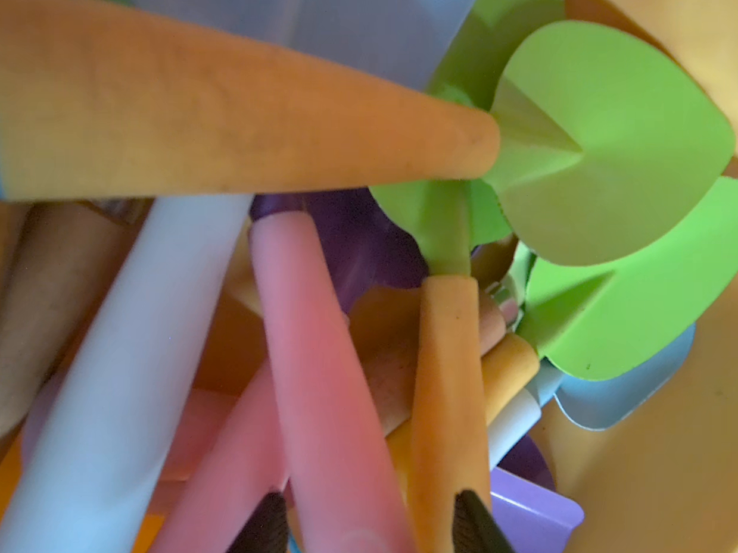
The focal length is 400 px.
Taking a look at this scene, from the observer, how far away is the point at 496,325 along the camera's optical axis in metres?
0.145

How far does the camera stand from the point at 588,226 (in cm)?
13.5

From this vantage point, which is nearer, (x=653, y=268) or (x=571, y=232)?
(x=571, y=232)

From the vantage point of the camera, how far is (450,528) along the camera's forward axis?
104 millimetres

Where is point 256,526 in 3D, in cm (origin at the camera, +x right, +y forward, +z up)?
(-2.3, 7.9, -4.7)

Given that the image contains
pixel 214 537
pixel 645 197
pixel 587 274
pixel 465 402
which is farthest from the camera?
pixel 587 274

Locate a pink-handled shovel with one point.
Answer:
[319,371]

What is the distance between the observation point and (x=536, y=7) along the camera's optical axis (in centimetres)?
12.0

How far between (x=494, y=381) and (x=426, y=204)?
0.066 metres

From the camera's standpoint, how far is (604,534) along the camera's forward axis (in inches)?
6.92

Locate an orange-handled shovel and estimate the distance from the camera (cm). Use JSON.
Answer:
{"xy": [444, 384], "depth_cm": 11.4}

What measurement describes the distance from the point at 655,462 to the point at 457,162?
165 millimetres

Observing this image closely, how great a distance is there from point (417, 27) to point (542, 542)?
19.7cm

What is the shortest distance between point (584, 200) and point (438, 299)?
63 millimetres

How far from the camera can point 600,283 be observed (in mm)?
164

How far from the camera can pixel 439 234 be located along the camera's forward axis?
12.1 cm

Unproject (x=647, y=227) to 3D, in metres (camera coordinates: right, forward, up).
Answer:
(0.095, 0.138, 0.016)

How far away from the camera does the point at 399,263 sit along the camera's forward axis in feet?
0.469
